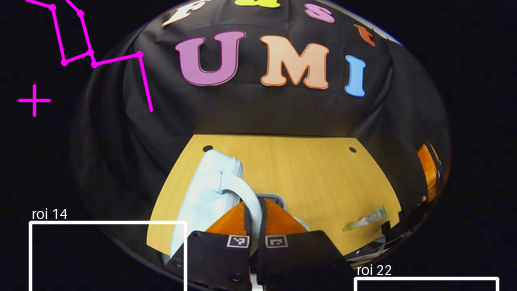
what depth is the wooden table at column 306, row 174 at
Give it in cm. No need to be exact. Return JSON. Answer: {"answer_cm": 51}
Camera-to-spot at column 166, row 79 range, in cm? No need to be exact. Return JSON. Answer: {"answer_cm": 43}
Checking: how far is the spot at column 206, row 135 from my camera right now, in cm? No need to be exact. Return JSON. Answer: {"answer_cm": 73}
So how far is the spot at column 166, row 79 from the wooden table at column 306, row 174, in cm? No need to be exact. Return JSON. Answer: {"answer_cm": 84}
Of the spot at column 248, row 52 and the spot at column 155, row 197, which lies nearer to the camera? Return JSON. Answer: {"answer": "spot at column 248, row 52"}
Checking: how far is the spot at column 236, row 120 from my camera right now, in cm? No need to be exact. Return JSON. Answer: {"answer_cm": 65}
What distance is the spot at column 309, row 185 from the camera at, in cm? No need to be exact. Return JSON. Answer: {"answer_cm": 46}
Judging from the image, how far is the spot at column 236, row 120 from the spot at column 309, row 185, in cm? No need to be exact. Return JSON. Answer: {"answer_cm": 50}
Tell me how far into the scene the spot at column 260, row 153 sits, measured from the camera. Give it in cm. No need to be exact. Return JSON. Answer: {"answer_cm": 62}
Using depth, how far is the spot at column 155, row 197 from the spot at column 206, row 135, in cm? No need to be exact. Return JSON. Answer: {"answer_cm": 72}
